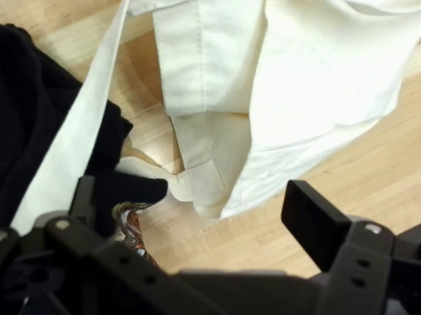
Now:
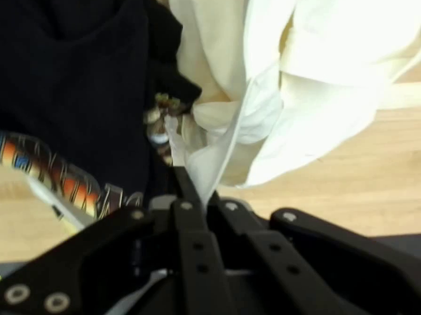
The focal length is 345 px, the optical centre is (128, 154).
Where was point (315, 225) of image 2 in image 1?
on the gripper
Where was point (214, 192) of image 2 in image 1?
on the gripper
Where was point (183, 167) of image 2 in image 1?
moved
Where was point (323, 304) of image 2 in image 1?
on the gripper
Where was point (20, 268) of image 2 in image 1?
on the gripper
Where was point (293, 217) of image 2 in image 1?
on the gripper
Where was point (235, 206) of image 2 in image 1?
on the gripper
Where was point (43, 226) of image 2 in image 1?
out of view
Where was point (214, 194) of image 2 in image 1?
on the gripper
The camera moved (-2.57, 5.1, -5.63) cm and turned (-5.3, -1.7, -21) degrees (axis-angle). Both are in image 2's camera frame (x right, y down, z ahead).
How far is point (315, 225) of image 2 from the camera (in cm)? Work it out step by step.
Same point in image 1: it moves with the camera, so can't triangulate
Estimated depth ~ 11.5 cm
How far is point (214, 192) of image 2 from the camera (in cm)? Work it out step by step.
Same point in image 1: it moves with the camera, so can't triangulate
Estimated depth ~ 14.3 cm
